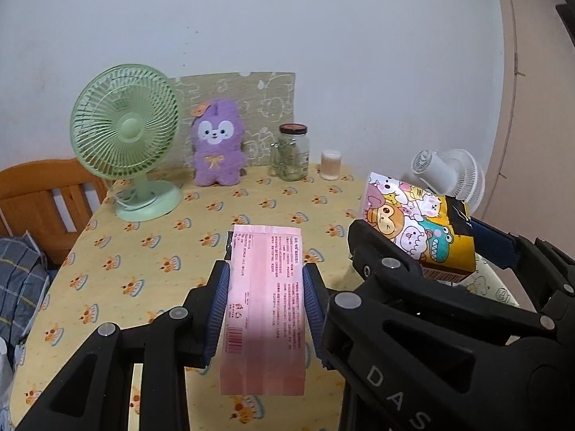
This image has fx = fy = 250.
**After a quarter turn clockwise of the image, which of the purple plush toy or the pink tissue pack lies closer to the right edge?**
The purple plush toy

**To bring the white fan at 449,172 horizontally closer to the purple plush toy, is moving it leftward in the image the wrong way?**
No

**If I'm looking into the lens and want the purple plush toy moved next to the white fan at 449,172, do I move it to my right or left?**
Left

**If you index the photo as a matrix with rows counted from the top, does the purple plush toy sit in a later row than the pink tissue pack?**
No

**Suppose scene points in front of the lens get negative z values. Which object's z is the minimum of the two, the purple plush toy or the pink tissue pack?**
The purple plush toy

**In a depth map from this camera where larger values mean farther, would the white fan at 449,172 have a larger value than the pink tissue pack?**
Yes

